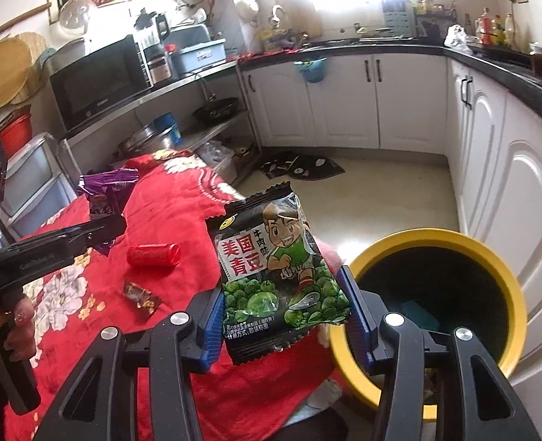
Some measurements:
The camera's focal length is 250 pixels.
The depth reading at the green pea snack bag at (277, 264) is 10 centimetres.
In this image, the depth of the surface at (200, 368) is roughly 7 centimetres.
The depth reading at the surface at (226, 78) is 148 centimetres.
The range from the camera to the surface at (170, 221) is 40 centimetres.
